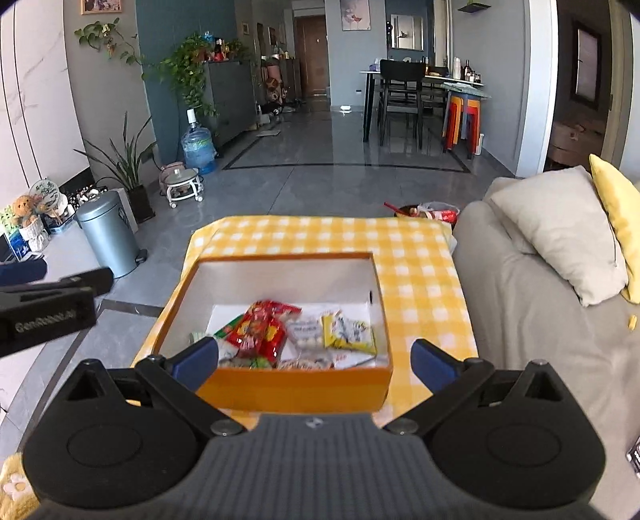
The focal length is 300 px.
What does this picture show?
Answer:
It shows a black gripper facing an open box of small packets on a table in a home living area.
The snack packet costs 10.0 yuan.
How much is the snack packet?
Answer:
10.0 yuan
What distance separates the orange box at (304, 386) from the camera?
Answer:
322 millimetres.
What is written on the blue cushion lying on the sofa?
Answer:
There's no blue cushion; they're yellow and off-white.
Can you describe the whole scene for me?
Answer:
A black gripper is in front of a table with a checked cloth, where an open orange box holds several small packets. A sofa with cushions is on the right, and a bin and potted plants are on the left. Behind them, a grey tiled floor leads past a high table and chair to a brown door.
